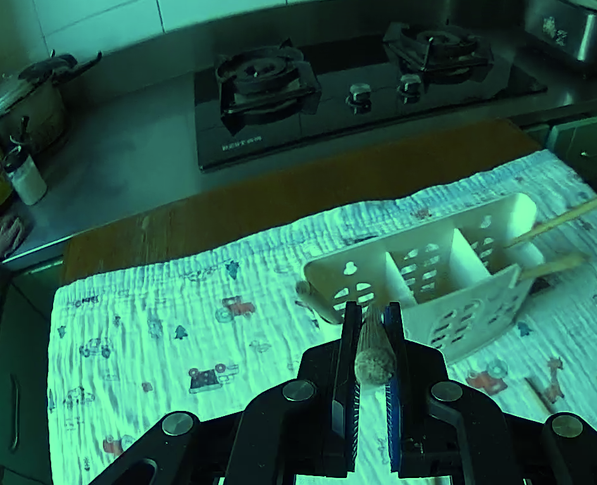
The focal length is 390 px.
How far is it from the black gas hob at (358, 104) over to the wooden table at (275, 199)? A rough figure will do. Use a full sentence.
Going straight from the black gas hob at (358, 104) to the wooden table at (275, 199) covers 12 inches.
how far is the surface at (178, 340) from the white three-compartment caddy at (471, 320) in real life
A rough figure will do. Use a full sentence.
Going straight from the white three-compartment caddy at (471, 320) to the surface at (178, 340) covers 12 inches.
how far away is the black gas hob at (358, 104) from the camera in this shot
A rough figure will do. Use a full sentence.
The estimated depth of the black gas hob at (358, 104) from the camera is 28 inches.
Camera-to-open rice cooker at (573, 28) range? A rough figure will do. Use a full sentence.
The distance from the camera to the open rice cooker at (573, 28) is 26 inches.
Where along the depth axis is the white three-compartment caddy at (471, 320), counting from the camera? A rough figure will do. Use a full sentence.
The white three-compartment caddy at (471, 320) is at a depth of 11 inches.
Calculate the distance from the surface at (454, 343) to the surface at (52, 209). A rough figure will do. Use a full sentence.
The direct distance between the surface at (454, 343) and the surface at (52, 209) works out to 27 inches.
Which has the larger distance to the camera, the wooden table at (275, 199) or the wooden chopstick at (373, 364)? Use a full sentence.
Seen from the camera, of the wooden table at (275, 199) and the wooden chopstick at (373, 364) the further one is the wooden table.
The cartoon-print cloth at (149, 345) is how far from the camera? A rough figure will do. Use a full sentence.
The cartoon-print cloth at (149, 345) has a depth from the camera of 16 inches.
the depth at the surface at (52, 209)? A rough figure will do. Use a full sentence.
The surface at (52, 209) appears at a camera distance of 25 inches.
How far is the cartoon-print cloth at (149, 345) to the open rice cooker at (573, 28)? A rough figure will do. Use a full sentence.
The estimated distance from the open rice cooker at (573, 28) to the cartoon-print cloth at (149, 345) is 42 inches.
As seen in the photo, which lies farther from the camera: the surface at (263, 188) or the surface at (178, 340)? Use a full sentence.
Out of the surface at (263, 188) and the surface at (178, 340), the one further from the camera is the surface at (263, 188).
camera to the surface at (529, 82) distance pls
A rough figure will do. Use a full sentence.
From the viewpoint of this photo, the surface at (529, 82) is 28 inches away.
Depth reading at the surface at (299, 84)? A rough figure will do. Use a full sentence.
From the lens, the surface at (299, 84) is about 30 inches away.
